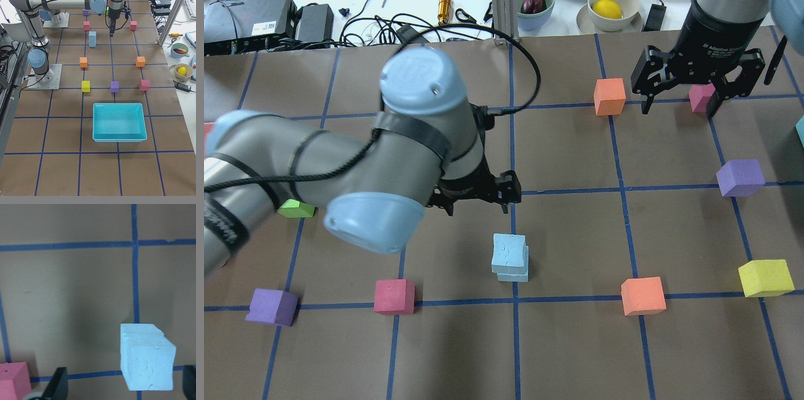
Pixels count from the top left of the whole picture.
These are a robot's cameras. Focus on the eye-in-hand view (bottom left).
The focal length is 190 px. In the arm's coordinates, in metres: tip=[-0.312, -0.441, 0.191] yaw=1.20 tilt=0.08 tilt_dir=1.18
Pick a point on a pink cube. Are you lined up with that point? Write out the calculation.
Pink cube: pixel (1, 383)
Spot straight below the gripper: (108, 322)
Error right in the image ≈ -0.172 m
Error up in the image ≈ -0.079 m
Image right, in the arm's axes = (cos(yaw), sin(yaw)) = (cos(1.20), sin(1.20)) = (0.362, 0.932)
Image up, in the arm's axes = (-sin(yaw), cos(yaw)) = (-0.932, 0.362)
Move = error right * image right + error up * image up = -0.172 * (0.362, 0.932) + (-0.079) * (-0.932, 0.362) = (0.011, -0.189) m
Goal = tip + move = (-0.312, -0.441) + (0.011, -0.189) = (-0.301, -0.630) m
Distance to move = sqrt(0.011^2 + (-0.189)^2) = 0.189 m
Lined up (within 0.02 m)? 0.189 >= 0.02, so no
